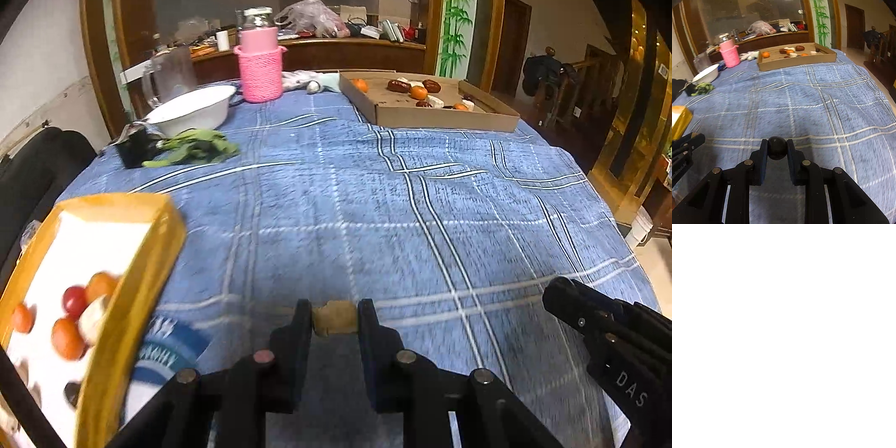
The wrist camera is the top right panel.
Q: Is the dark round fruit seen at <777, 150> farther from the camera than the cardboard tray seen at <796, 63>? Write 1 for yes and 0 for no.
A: 0
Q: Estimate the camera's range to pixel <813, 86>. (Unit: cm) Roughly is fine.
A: The depth is 25 cm.
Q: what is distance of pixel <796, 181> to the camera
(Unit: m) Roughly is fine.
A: Roughly 0.06 m.
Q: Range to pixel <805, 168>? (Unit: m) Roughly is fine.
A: I'd say 0.07 m.
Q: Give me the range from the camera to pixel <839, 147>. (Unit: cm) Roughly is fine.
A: The camera is 14 cm from pixel <839, 147>.
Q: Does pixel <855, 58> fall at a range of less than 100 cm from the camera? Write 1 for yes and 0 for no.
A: 0
